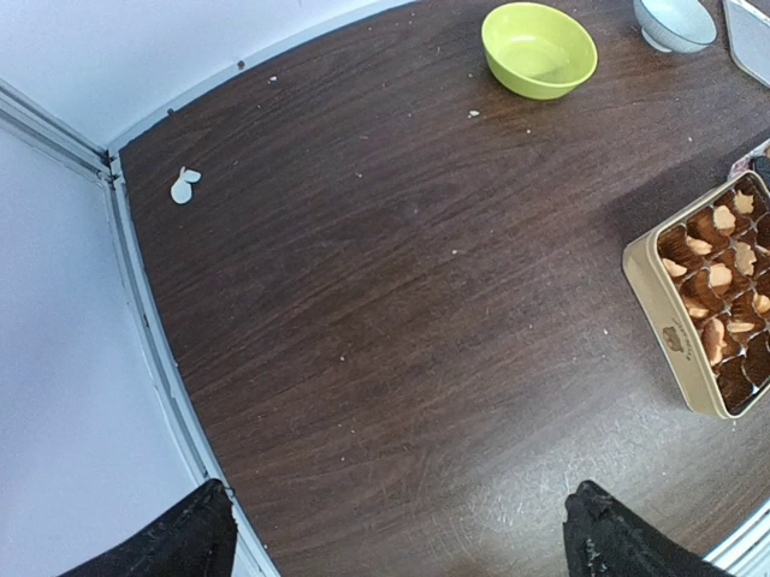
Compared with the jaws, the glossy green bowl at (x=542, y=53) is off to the right.
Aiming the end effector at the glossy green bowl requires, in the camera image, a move up.
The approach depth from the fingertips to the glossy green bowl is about 36.5 cm.
